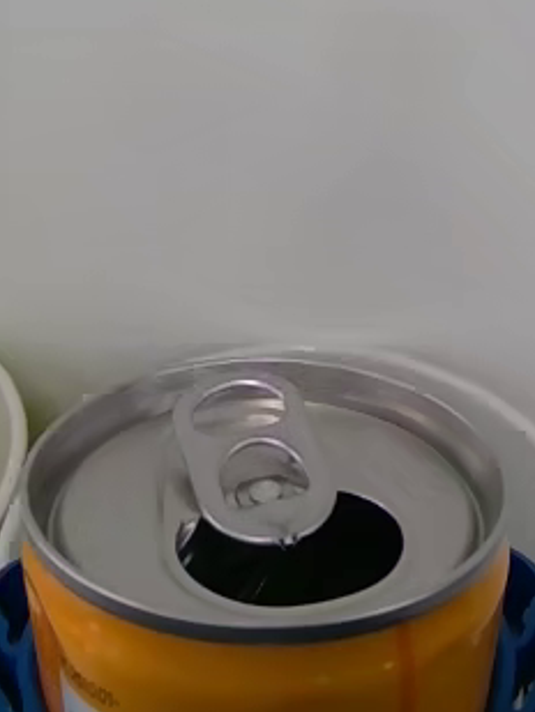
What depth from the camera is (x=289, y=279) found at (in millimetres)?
383

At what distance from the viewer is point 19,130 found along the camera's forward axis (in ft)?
1.170

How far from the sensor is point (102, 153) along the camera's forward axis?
1.173 ft

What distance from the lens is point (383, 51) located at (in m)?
0.316

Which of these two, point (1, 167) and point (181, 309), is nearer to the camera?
point (1, 167)

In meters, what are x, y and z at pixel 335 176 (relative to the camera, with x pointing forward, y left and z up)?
(0.350, -0.027, 0.070)

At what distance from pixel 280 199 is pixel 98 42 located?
0.093 meters

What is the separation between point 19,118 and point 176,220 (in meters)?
0.075

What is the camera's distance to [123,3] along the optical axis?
0.318 m

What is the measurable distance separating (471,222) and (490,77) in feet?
0.197

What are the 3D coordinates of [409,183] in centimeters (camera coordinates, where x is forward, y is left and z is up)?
(34.7, -5.5, 6.7)

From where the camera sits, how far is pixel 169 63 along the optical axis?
330 millimetres

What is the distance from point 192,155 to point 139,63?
42 millimetres

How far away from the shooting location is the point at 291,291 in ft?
1.271

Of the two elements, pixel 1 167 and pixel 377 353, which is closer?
pixel 1 167

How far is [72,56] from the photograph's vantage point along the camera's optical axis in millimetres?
333

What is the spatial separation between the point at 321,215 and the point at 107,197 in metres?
0.089

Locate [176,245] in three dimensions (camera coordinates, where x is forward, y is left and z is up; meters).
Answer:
(0.381, 0.038, 0.047)

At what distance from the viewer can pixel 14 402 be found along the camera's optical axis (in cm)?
38.5

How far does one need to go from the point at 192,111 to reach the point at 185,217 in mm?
48
